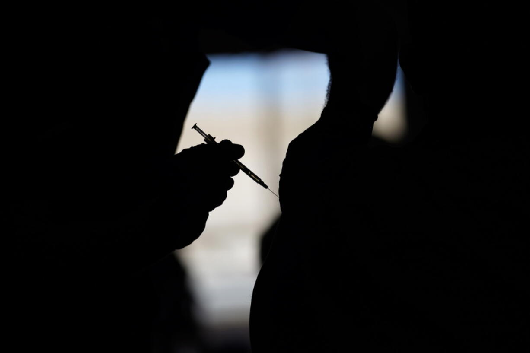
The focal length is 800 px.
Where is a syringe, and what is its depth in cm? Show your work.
Location: (238, 163)
Edge pixels: (193, 124), (278, 198)
Size in the image = sqrt((278 - 193)**2 + (198 - 124)**2) = 113 px
Physical size ~ 12.3 cm
Depth = focal length * physical size / size in the image = 800 * 12.3 / 113 = 87.1 cm
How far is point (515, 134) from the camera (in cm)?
68.9
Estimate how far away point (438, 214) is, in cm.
67.9
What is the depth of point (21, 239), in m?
0.78
